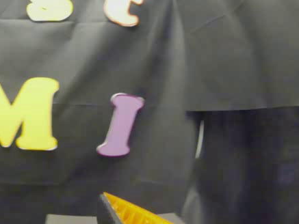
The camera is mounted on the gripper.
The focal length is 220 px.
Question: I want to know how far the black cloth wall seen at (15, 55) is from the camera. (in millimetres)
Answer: 682mm

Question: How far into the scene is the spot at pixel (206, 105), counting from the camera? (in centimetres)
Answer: 85.5cm

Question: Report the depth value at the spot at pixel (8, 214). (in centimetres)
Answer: 68.8cm

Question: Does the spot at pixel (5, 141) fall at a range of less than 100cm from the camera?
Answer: yes

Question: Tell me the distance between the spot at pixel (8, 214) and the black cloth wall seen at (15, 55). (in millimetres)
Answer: 771mm

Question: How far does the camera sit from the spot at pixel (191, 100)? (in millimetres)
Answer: 942mm

